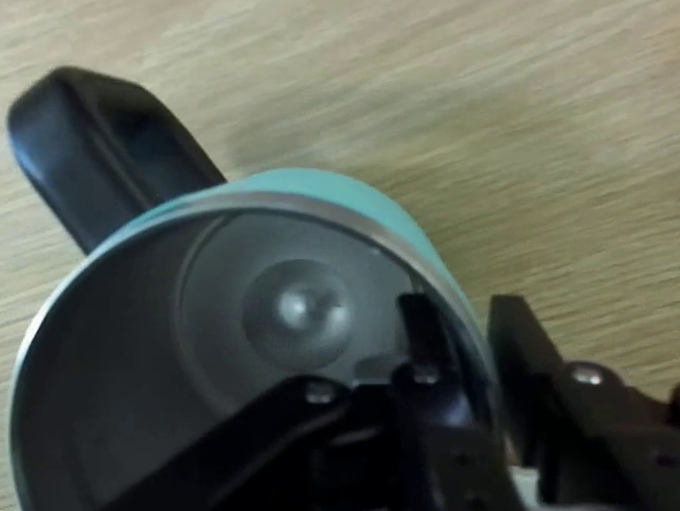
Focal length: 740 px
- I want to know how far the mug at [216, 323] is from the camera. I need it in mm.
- about 204 mm
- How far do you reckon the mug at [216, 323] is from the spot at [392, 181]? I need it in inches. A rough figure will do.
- about 3 in
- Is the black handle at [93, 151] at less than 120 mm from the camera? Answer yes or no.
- no
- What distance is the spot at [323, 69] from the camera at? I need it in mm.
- about 225 mm
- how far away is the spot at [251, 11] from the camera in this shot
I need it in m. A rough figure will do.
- about 0.22 m
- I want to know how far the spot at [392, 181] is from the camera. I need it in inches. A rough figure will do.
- about 9 in
